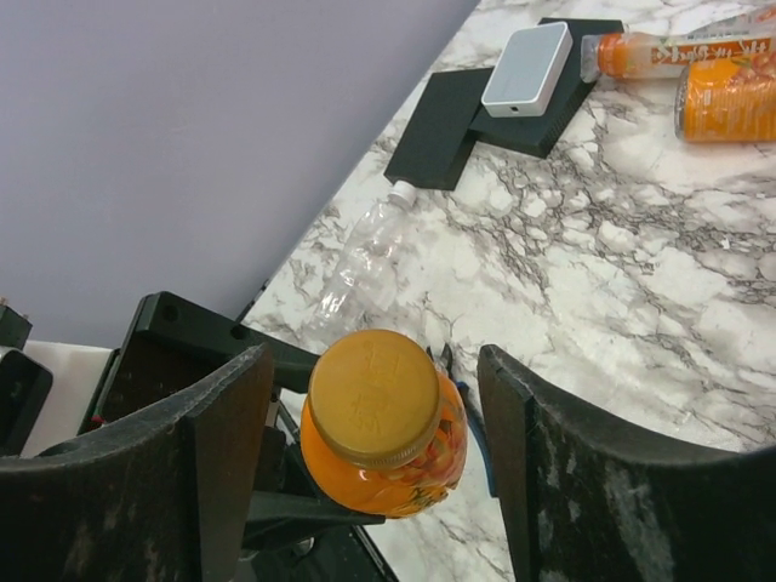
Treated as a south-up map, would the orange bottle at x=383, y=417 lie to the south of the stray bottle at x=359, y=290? no
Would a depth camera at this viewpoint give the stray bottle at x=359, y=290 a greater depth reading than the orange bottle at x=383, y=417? yes
